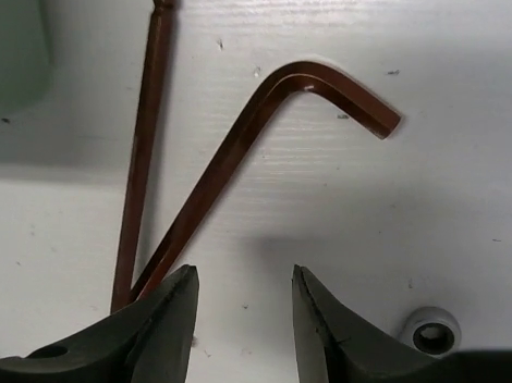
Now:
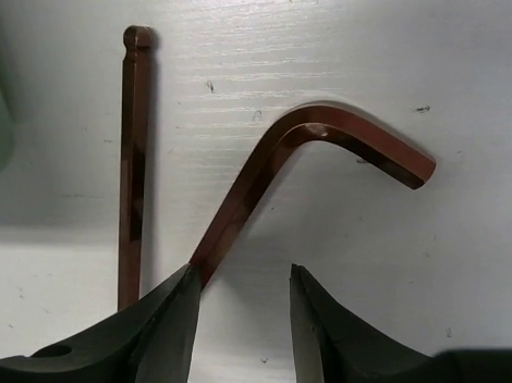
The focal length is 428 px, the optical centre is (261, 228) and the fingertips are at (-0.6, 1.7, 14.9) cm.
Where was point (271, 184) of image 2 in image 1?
[262, 132]
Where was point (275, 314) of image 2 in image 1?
[257, 261]
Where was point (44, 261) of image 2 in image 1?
[57, 199]
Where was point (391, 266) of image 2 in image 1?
[362, 214]
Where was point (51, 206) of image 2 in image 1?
[71, 147]
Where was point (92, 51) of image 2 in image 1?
[125, 8]
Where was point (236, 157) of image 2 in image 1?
[235, 107]
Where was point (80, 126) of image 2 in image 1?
[106, 74]
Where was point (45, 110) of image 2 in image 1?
[79, 57]
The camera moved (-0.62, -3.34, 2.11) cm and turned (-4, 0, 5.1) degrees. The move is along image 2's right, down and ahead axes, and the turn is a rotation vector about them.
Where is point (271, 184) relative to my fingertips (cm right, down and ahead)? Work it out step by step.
Match in image 1: (262, 132)
Lens distortion: small
Without the rotation = (262, 132) rotated by (4, 0, -5.1) degrees = (252, 100)
Parallax in y = 100 − 184 = -84 px
Pixels from centre = 100 − 228 = -128 px
Depth = (focal length × move down − pixels from centre × move ahead) / parallax = (428 × (-3.34) − (-128) × 2.11) / (-84) = (-1429.52 − (-270.08)) / (-84) = -1159.44 / (-84) = 13.8 cm
Right of the camera = (x − centre x) × depth / focal length = (271 − 261) × 13.8 / 428 = 0.3 cm
Down from the camera = (y − centre y) × depth / focal length = (184 − 228) × 13.8 / 428 = -1.4 cm
Offset = (right, down, depth) − fingertips = (0.3, -1.4, 13.8) − (-0.6, 1.7, 14.9) = (0.9, -3.1, -1.1) cm
Would the fingertips close on that exact spot? no
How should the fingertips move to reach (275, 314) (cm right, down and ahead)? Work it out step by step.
Match in image 1: (257, 261)
Lens distortion: small
Without the rotation = (257, 261) rotated by (4, 0, -5.1) degrees = (259, 231)
Parallax in y = 231 − 314 = -83 px
Pixels from centre = 231 − 228 = 3 px
Depth = (focal length × move down − pixels from centre × move ahead) / parallax = (428 × (-3.34) − 3 × 2.11) / (-83) = (-1429.52 − 6.33) / (-83) = -1435.85 / (-83) = 17.3 cm
Right of the camera = (x − centre x) × depth / focal length = (275 − 261) × 17.3 / 428 = 0.6 cm
Down from the camera = (y − centre y) × depth / focal length = (314 − 228) × 17.3 / 428 = 3.5 cm
Offset = (right, down, depth) − fingertips = (0.6, 3.5, 17.3) − (-0.6, 1.7, 14.9) = (1.2, 1.8, 2.4) cm
Would the fingertips close on that exact spot? no
